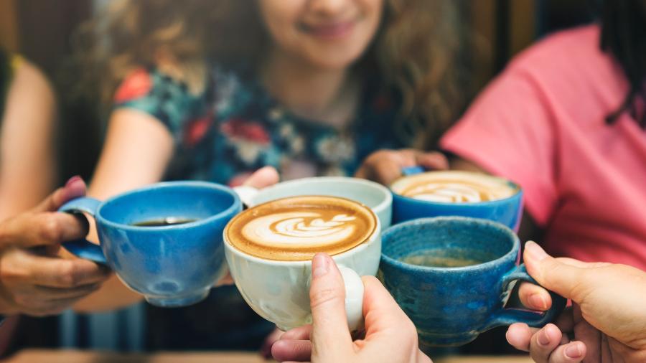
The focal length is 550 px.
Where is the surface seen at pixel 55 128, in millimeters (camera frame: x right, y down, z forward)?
(-382, -76, 790)

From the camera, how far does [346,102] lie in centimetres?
88

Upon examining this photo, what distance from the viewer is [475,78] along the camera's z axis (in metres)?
0.88

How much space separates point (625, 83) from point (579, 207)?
0.56 ft

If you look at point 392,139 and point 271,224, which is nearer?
point 271,224

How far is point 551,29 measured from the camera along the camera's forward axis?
32.4 inches

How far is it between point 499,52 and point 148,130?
536 mm

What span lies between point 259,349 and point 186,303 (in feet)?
1.35

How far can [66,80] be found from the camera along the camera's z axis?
0.82 metres

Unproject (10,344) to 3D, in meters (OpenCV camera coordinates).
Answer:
(-0.38, 0.20, 0.67)

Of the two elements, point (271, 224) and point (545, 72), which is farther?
point (545, 72)

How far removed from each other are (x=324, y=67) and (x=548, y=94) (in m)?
0.32

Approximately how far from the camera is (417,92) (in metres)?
0.89

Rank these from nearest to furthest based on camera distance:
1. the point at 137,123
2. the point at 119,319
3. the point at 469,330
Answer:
1. the point at 469,330
2. the point at 137,123
3. the point at 119,319

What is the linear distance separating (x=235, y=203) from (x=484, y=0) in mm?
578

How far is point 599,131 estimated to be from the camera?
715 millimetres

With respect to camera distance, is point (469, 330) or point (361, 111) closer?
point (469, 330)

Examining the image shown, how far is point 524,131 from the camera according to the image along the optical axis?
736mm

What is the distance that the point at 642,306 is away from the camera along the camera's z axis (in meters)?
0.36

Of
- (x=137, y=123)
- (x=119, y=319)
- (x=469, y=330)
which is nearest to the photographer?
(x=469, y=330)

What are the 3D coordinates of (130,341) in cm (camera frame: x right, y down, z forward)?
(-31, 26, 89)

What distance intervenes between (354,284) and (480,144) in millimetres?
452

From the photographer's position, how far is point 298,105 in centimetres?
86
